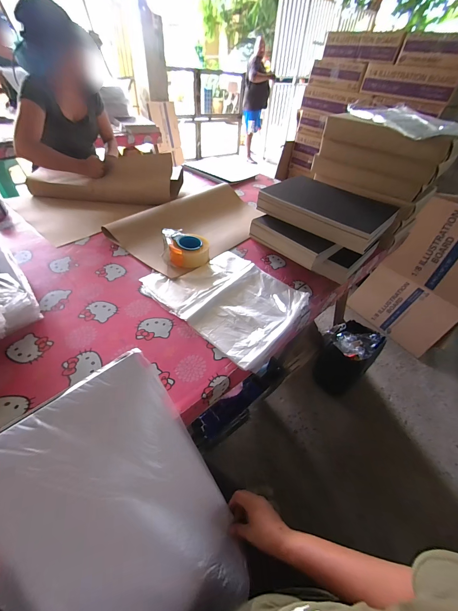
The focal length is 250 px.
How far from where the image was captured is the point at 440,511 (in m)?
1.08

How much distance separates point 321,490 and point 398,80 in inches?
85.58

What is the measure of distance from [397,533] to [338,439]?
0.37 meters

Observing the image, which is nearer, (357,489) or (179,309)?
(179,309)

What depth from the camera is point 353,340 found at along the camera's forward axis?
128.7 cm

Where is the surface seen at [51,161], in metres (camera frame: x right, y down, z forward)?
(-0.729, -0.595, 1.036)

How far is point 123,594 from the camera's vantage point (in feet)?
1.05

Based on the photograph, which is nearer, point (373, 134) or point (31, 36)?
point (373, 134)

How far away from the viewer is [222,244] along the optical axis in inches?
37.39

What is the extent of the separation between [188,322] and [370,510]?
1.21m

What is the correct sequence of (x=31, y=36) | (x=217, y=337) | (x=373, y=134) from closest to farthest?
(x=217, y=337) < (x=373, y=134) < (x=31, y=36)

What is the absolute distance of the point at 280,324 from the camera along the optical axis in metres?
0.65

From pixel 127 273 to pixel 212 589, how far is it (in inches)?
27.66

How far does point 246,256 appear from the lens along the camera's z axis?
87.4cm

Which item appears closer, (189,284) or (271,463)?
(189,284)

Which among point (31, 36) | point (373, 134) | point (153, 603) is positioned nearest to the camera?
point (153, 603)

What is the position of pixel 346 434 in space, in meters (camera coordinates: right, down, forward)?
(0.583, 0.638, 1.245)

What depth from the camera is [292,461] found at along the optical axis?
114.1 cm

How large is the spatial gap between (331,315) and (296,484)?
1065mm

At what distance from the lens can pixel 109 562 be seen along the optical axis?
323 mm

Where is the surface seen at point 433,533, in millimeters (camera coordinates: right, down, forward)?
(813, 905, 1001)

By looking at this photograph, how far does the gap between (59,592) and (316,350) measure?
1.27 m

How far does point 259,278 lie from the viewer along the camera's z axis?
2.589 feet
